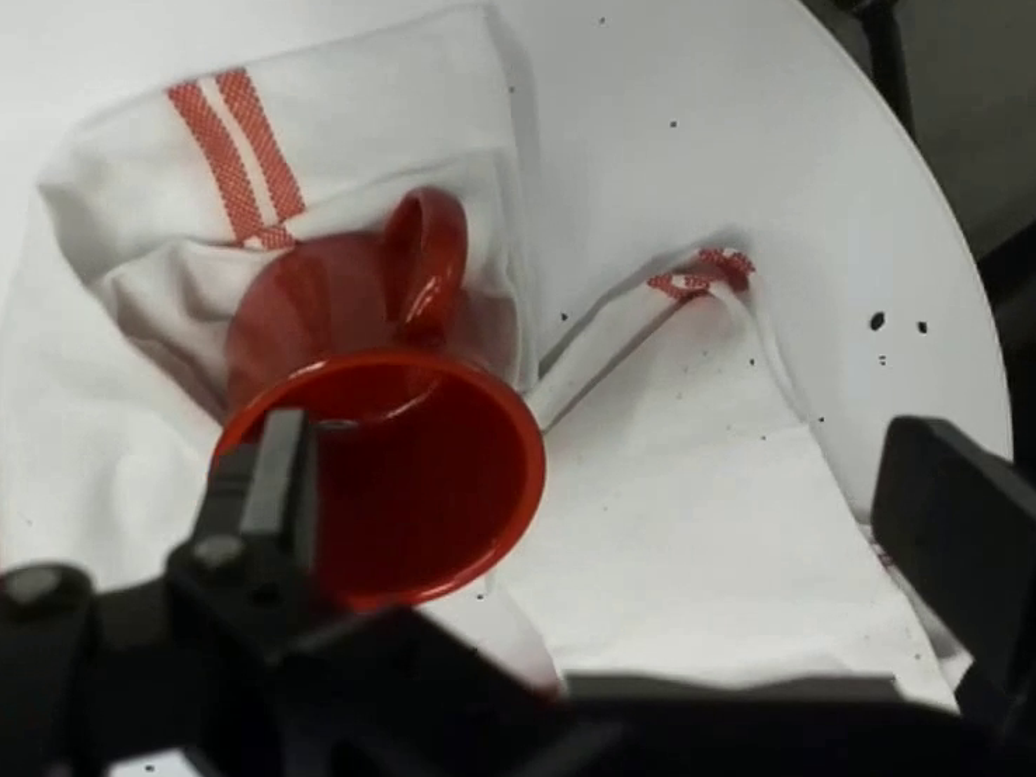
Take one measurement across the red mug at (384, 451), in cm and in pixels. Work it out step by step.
True span: about 11.2 cm
Endpoints: (304, 242), (440, 594)
Apparent span = sqrt((440 - 304)^2 + (594 - 242)^2) = 377 px
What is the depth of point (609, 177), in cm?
33.5
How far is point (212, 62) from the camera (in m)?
0.299
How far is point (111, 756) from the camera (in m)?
0.112
